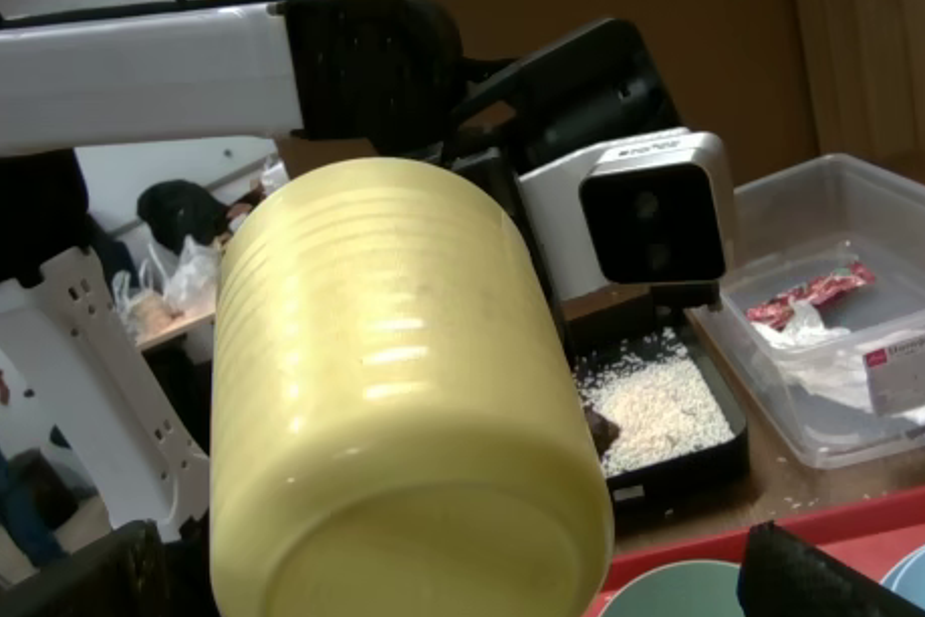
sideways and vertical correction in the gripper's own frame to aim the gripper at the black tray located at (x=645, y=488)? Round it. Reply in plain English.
You'd move 14 centimetres to the right and 25 centimetres down.
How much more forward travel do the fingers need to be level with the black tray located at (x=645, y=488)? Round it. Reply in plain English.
32 centimetres.
